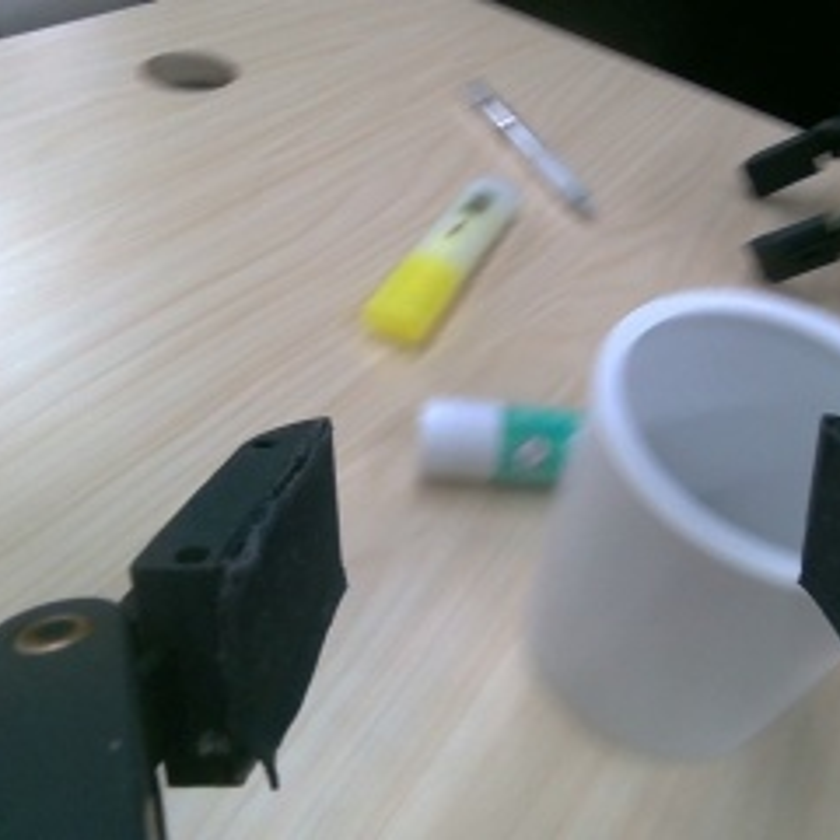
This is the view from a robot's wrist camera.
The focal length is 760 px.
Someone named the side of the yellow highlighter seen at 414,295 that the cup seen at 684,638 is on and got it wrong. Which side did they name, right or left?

Left

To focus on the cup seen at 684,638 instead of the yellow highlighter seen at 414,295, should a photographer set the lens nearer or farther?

Nearer

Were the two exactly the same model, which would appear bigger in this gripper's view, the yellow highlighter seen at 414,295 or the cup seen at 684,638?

The cup

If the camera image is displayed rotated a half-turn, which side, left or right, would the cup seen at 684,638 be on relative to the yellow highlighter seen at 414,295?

Left

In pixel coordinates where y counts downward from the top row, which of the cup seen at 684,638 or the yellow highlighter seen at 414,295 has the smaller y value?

The yellow highlighter

